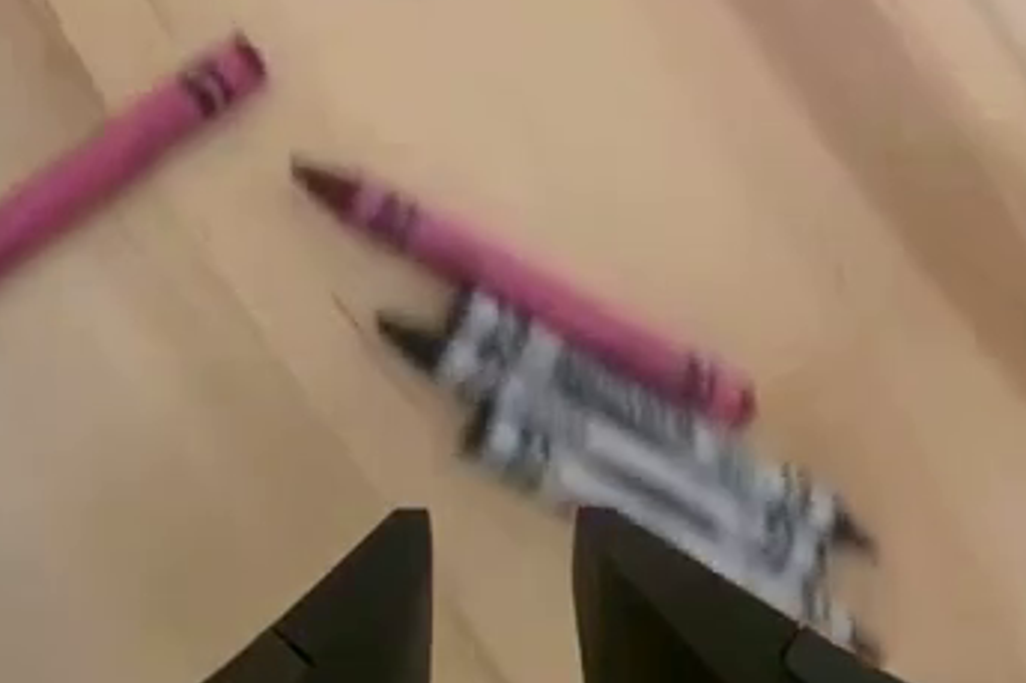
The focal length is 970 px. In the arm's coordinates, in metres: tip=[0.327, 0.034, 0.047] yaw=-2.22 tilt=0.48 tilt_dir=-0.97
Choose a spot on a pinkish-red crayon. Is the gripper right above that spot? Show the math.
Pinkish-red crayon: pixel (90, 174)
Spot straight below the gripper: (427, 514)
Offset right in the picture ≈ -0.056 m
Offset up in the picture ≈ 0.054 m
Picture right, in the arm's axes = (cos(yaw), sin(yaw)) = (cos(-2.22), sin(-2.22)) = (-0.605, -0.797)
Picture up, in the arm's axes = (-sin(yaw), cos(yaw)) = (0.797, -0.605)
Move = offset right × picture right + offset up × picture up = -0.056 × (-0.605, -0.797) + 0.054 × (0.797, -0.605) = (0.077, 0.012) m
New position = tip + move = (0.327, 0.034) + (0.077, 0.012) = (0.404, 0.046) m
Distance to move = √(0.077² + 0.012²) = 0.078 m
Lined up (within 0.02 m)? 0.078 ≥ 0.02, so no
